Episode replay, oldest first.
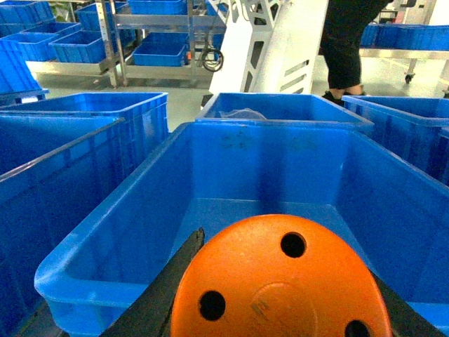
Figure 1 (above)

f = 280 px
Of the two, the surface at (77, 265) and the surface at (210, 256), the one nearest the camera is the surface at (210, 256).
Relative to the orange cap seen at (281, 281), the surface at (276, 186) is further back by 0.50 m.
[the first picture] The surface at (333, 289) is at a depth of 0.06 m.
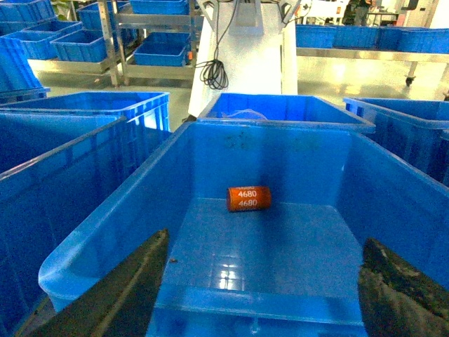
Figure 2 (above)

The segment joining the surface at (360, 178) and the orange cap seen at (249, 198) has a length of 0.19 m.
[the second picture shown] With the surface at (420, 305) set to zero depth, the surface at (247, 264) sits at 0.34 m.
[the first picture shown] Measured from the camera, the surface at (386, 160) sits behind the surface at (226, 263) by 0.32 m.
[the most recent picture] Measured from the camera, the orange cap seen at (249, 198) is 0.53 m away.
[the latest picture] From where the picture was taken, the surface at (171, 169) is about 0.40 m away.
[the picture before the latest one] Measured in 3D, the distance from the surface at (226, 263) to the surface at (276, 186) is 0.51 m.
